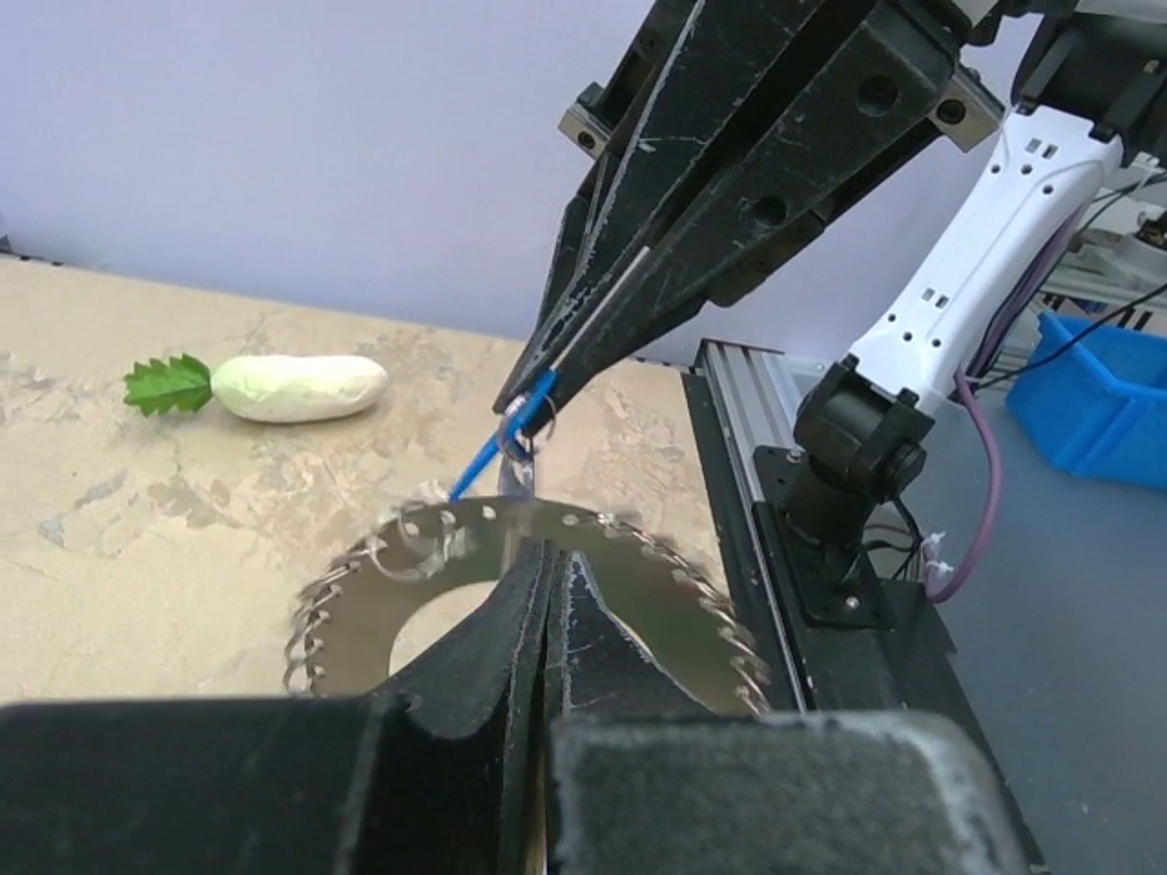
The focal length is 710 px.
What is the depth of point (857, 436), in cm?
48.5
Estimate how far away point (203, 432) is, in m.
0.537
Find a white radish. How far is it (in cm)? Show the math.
Location: (258, 387)
Edge pixels: (212, 389), (385, 389)
Size in pixels = 385 - 212 = 173 px
Actual size ≈ 12.6 cm
Depth = focal length * actual size / size in pixels = 710 * 12.6 / 173 = 51.7 cm
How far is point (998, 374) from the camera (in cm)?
88.4
